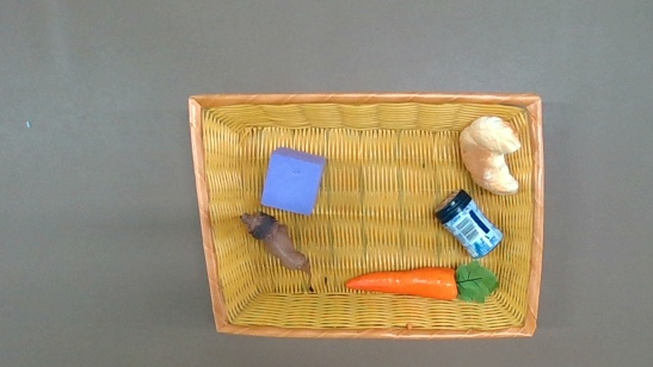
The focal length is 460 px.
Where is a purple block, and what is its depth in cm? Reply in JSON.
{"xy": [293, 179], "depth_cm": 52.6}
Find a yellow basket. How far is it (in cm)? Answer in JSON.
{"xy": [388, 145], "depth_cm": 57.5}
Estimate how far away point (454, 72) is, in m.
0.560
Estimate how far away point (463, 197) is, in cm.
55.6
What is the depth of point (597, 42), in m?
0.549
